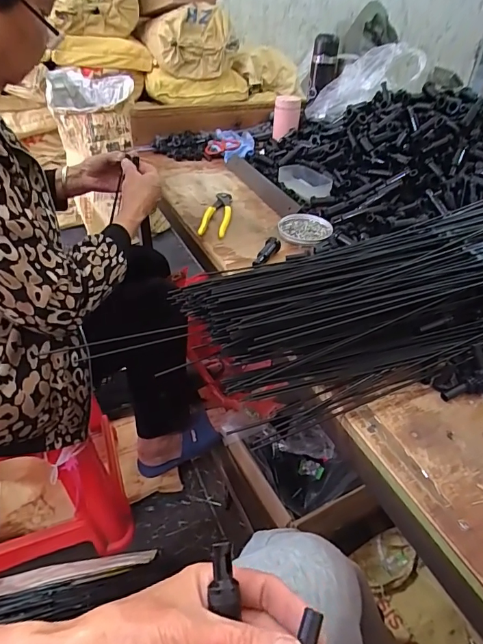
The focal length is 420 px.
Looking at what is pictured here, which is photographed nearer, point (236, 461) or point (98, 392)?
point (236, 461)

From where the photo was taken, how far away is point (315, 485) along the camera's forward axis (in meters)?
0.933

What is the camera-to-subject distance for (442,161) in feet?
2.526

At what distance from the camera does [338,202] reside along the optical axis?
0.769m

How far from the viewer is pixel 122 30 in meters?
1.928

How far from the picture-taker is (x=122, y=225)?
2.256 feet

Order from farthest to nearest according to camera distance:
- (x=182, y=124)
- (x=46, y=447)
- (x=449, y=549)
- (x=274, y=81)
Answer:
(x=274, y=81), (x=182, y=124), (x=46, y=447), (x=449, y=549)

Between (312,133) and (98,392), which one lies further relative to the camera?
(98,392)

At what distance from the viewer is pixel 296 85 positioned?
2123 mm

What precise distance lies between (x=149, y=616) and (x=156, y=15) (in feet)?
7.577

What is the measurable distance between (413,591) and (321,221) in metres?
0.820

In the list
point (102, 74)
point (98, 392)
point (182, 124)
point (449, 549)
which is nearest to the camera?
point (449, 549)

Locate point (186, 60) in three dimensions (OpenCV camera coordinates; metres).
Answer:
(-0.240, -1.141, 1.833)

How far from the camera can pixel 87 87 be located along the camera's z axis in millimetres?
1816

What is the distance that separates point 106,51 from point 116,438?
1.692 meters

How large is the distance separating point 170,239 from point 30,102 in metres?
0.839

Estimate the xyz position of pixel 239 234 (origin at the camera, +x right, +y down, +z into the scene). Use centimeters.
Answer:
(-0.3, -14.7, 70.9)

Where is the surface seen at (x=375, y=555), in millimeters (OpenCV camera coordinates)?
(306, 534, 961)

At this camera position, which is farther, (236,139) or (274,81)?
(274,81)

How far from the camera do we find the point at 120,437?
1236mm

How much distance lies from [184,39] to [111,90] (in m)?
0.389

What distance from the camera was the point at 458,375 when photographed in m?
0.445

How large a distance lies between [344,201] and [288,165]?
177mm
